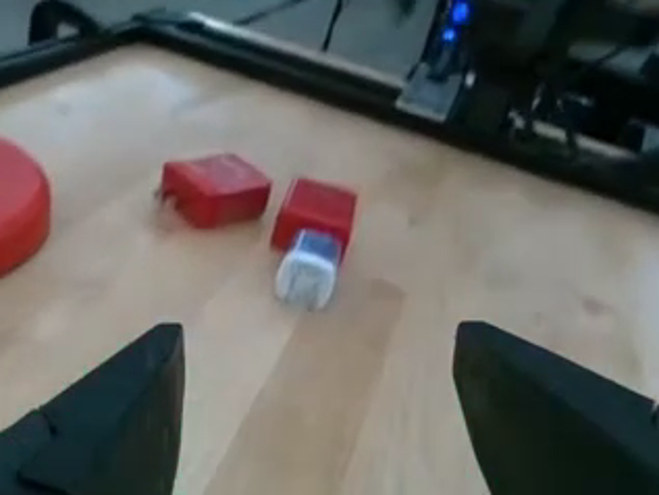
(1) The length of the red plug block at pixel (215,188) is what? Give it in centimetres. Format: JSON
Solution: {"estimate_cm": 6.6}
